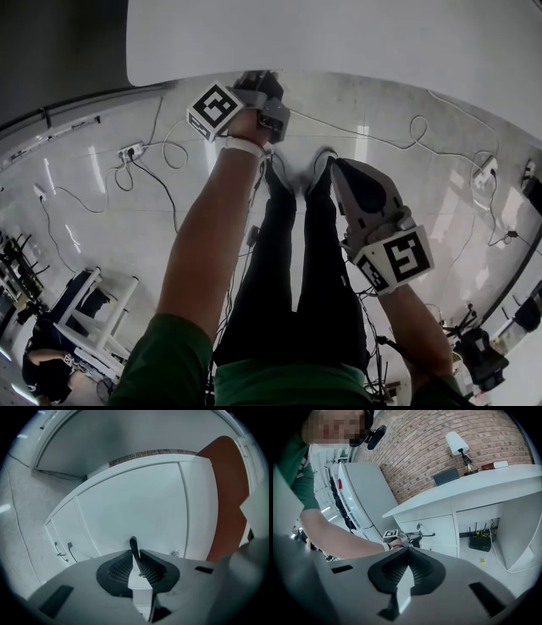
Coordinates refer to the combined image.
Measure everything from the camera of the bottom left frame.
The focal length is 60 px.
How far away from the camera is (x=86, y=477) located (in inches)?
19.79

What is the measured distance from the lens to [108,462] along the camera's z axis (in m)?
0.46

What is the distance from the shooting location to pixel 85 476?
497 millimetres
